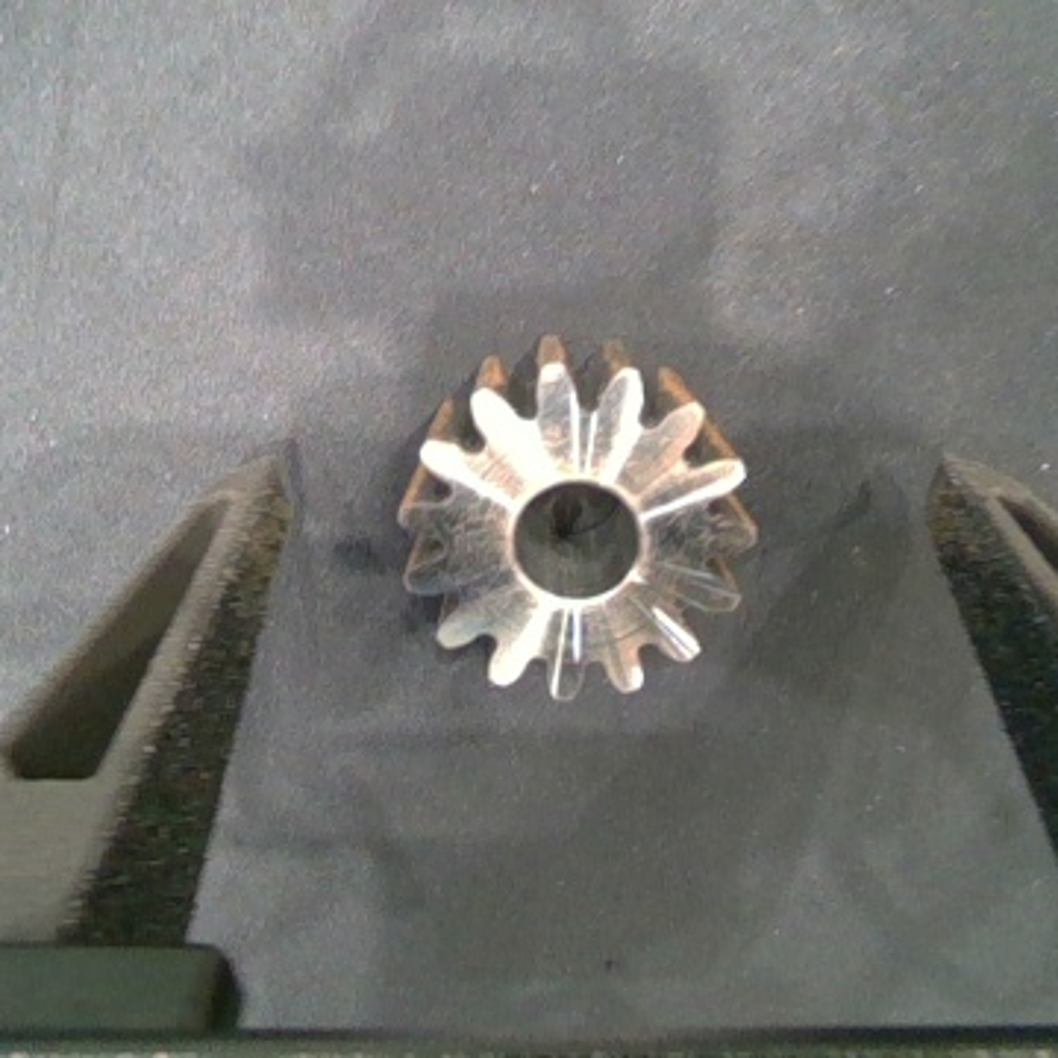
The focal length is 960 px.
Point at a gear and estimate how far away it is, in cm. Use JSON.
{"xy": [574, 515], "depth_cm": 12.1}
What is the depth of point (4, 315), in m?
0.13
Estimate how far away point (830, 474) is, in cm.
13.4
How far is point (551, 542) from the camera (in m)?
0.12
